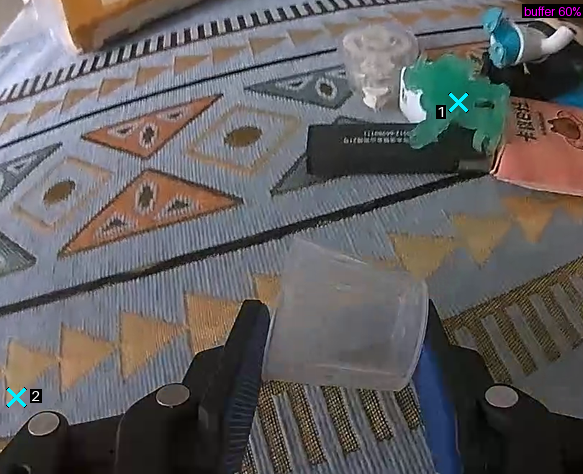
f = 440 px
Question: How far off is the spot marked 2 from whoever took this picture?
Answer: 5.3 inches.

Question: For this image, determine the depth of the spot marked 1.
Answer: 6.5 inches.

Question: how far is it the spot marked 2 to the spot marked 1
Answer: 8.2 inches.

